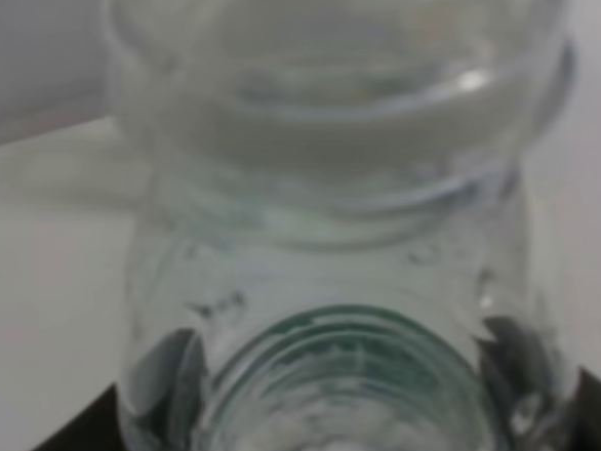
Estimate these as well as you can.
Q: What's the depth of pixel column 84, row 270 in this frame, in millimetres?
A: Pixel column 84, row 270 sits about 264 mm away.
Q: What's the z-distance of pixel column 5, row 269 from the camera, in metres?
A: About 0.263 m.
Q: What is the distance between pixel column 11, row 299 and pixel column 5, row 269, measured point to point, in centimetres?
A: Close to 1.9 cm.
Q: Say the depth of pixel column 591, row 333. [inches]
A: I'd say 9.9 in.
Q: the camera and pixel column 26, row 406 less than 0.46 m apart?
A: Yes
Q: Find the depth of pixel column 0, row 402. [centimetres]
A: Estimated at 21.2 cm.
